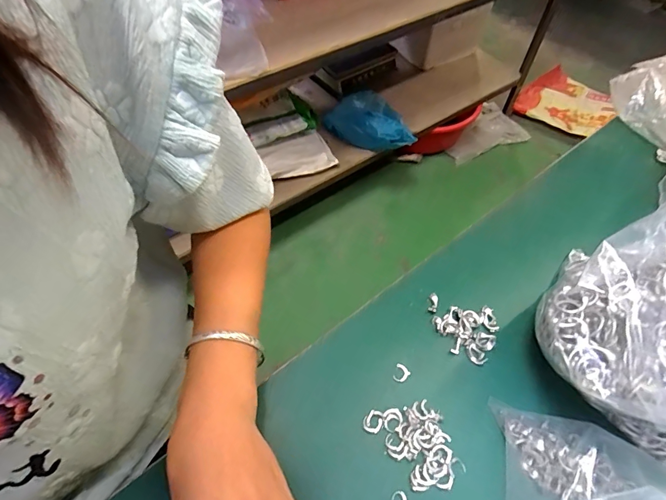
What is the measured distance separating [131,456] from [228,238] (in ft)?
0.754

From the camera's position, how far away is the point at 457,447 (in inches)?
11.76

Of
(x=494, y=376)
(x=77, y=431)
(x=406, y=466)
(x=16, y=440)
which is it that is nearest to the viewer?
(x=16, y=440)

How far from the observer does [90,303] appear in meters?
0.198

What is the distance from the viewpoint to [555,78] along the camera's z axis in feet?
5.701

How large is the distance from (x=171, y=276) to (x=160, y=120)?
203 mm

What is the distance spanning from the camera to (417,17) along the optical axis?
0.958 metres

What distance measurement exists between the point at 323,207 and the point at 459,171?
1.760ft

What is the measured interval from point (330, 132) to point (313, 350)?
107.5cm

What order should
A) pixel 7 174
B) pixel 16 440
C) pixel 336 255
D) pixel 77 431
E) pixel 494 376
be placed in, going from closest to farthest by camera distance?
pixel 7 174, pixel 16 440, pixel 77 431, pixel 494 376, pixel 336 255

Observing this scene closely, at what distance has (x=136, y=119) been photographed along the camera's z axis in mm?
216

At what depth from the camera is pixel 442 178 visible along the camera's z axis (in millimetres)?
1467

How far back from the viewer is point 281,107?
117.7cm

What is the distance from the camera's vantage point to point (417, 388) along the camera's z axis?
324mm

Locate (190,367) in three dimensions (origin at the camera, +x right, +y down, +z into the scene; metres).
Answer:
(-0.099, 0.081, 0.275)

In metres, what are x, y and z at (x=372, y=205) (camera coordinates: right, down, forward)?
(0.137, -0.152, 1.358)

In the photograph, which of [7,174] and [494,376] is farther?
[494,376]

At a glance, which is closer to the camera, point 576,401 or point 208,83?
point 208,83

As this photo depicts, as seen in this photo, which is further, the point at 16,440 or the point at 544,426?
the point at 544,426

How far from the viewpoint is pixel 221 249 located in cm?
31.7

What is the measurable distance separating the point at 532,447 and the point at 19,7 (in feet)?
1.257

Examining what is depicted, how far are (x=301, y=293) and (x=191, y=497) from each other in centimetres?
101.4

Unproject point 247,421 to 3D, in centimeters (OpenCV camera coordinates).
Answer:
(-5.7, 11.4, 26.3)
